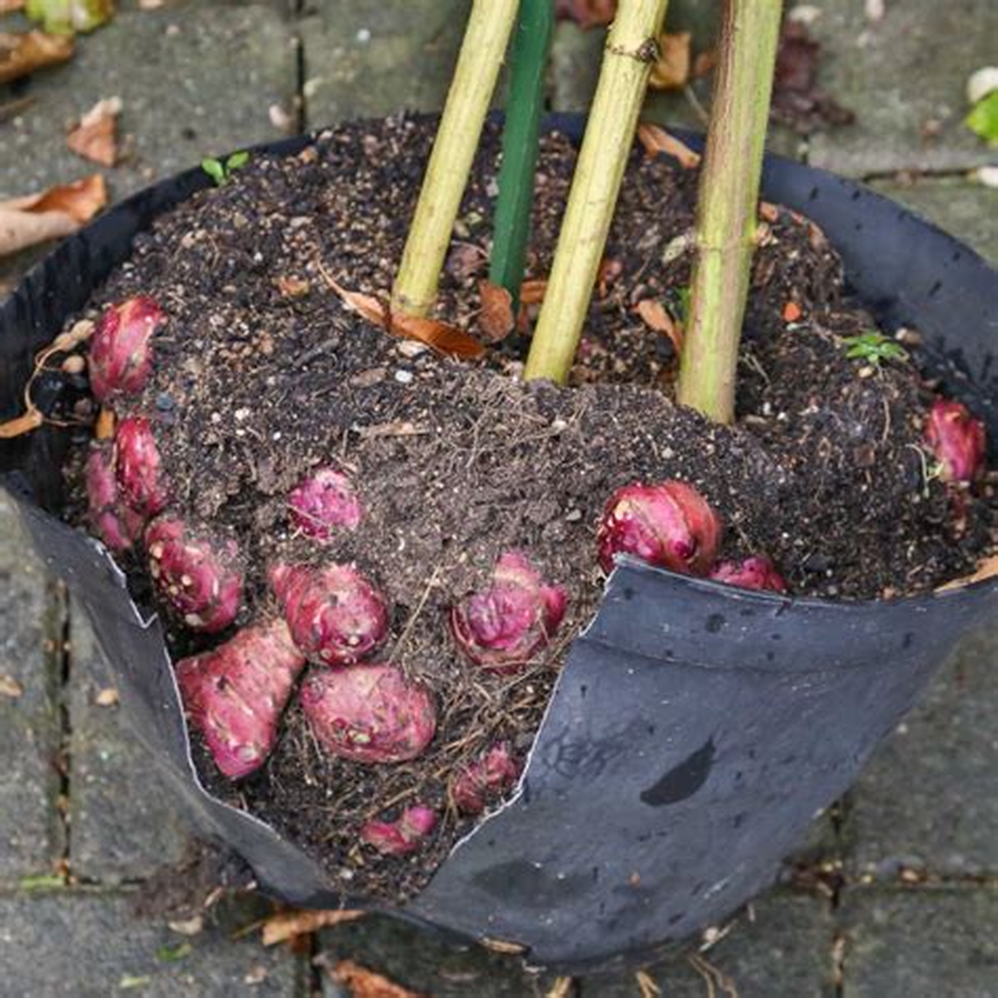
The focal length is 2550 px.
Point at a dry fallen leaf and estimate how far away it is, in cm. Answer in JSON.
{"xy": [411, 325], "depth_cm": 101.5}
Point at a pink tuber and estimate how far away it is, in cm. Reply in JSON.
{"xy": [241, 693], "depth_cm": 98.6}
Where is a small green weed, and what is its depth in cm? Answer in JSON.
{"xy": [874, 348], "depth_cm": 103.3}
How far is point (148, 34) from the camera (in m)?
1.403
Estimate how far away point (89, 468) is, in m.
1.039
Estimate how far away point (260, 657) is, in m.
0.984
